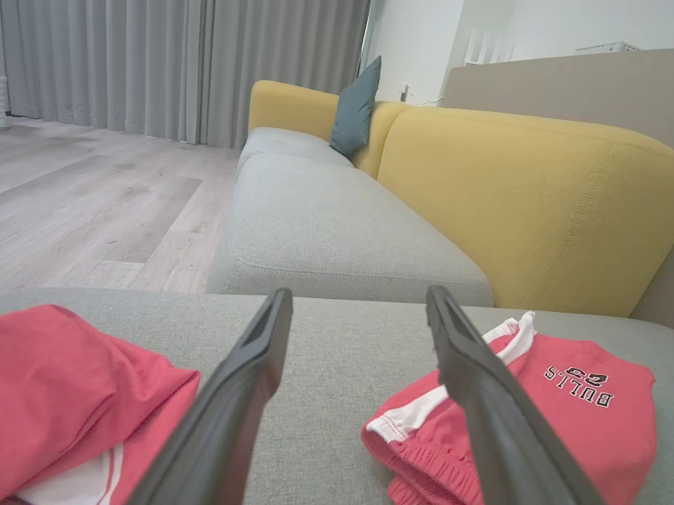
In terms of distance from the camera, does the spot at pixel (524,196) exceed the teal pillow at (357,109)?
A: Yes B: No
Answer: B: No
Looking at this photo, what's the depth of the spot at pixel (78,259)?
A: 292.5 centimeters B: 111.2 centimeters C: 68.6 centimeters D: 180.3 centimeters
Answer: B: 111.2 centimeters
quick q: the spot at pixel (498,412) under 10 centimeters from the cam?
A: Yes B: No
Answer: A: Yes
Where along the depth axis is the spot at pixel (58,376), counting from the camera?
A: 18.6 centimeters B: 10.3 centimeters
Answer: A: 18.6 centimeters
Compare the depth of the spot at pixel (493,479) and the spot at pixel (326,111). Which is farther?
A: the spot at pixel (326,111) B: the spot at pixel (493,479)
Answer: A: the spot at pixel (326,111)
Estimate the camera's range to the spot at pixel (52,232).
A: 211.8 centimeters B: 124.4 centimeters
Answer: B: 124.4 centimeters
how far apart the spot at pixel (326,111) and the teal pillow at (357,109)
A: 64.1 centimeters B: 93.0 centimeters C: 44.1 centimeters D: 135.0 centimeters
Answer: B: 93.0 centimeters
